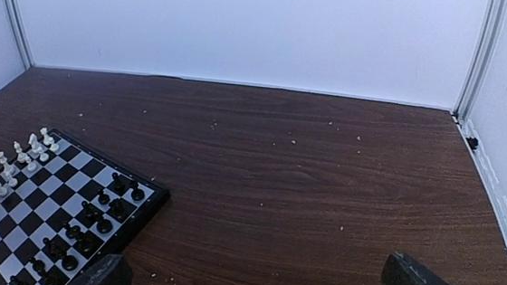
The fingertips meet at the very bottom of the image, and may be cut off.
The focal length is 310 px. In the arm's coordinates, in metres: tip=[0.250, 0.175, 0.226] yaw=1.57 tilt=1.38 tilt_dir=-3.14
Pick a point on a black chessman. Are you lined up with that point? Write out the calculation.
Black chessman: pixel (138, 194)
Going straight down, the gripper lands: below the picture
Error right in the picture ≈ -0.154 m
Error up in the picture ≈ 0.196 m
Picture right, in the arm's axes = (cos(yaw), sin(yaw)) = (cos(1.57), sin(1.57)) = (0.001, 1.000)
Picture up, in the arm's axes = (-sin(yaw), cos(yaw)) = (-1.000, 0.001)
Move = error right × picture right + error up × picture up = -0.154 × (0.001, 1.000) + 0.196 × (-1.000, 0.001) = (-0.196, -0.154) m
Target = tip + move = (0.250, 0.175) + (-0.196, -0.154) = (0.054, 0.021) m
Length of the move = √((-0.196)² + (-0.154)²) = 0.249 m
Lined up (within 0.02 m)? 0.249 ≥ 0.02, so no
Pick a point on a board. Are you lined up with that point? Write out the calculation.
Board: pixel (73, 166)
Going straight down, the gripper lands: below the picture
Error right in the picture ≈ -0.279 m
Error up in the picture ≈ 0.245 m
Picture right, in the arm's axes = (cos(yaw), sin(yaw)) = (cos(1.57), sin(1.57)) = (0.001, 1.000)
Picture up, in the arm's axes = (-sin(yaw), cos(yaw)) = (-1.000, 0.001)
Move = error right × picture right + error up × picture up = -0.279 × (0.001, 1.000) + 0.245 × (-1.000, 0.001) = (-0.245, -0.279) m
Target = tip + move = (0.250, 0.175) + (-0.245, -0.279) = (0.005, -0.104) m
Length of the move = √((-0.245)² + (-0.279)²) = 0.371 m
Lined up (within 0.02 m)? 0.371 ≥ 0.02, so no
